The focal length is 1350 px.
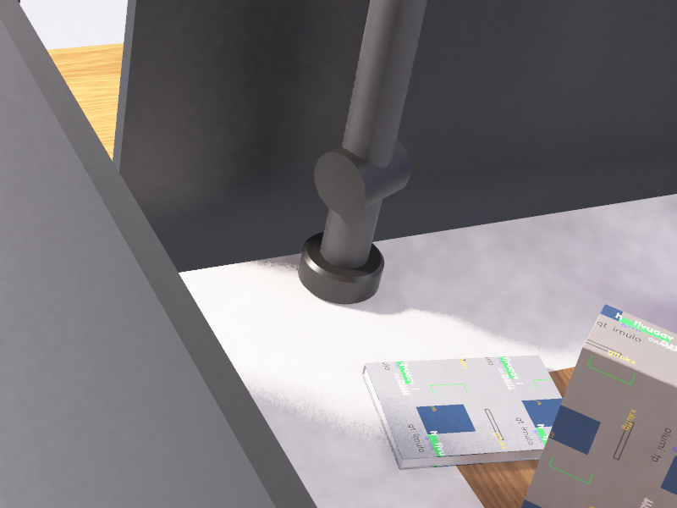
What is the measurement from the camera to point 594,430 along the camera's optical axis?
3.432 ft

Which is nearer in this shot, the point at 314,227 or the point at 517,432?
the point at 517,432

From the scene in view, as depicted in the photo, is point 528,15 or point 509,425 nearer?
point 509,425

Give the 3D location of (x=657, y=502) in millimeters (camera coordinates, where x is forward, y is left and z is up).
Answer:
(1054, -249, -194)

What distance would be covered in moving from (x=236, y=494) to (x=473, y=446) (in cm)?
52.6

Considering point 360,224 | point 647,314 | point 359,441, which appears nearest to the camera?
point 359,441

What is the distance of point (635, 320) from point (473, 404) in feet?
0.78

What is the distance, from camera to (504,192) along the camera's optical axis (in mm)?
1592

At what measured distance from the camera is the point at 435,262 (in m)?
1.43

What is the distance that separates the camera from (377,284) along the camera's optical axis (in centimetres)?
135.8

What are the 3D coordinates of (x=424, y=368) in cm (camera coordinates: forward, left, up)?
(127.0, -8.1, -10.8)

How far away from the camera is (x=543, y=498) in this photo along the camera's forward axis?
3.616 ft

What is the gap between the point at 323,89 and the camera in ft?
4.49

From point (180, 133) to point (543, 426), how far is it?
0.45 m

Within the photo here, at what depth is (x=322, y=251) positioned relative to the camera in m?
1.34

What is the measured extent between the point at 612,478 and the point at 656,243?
53.2 cm

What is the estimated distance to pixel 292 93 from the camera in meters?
1.35
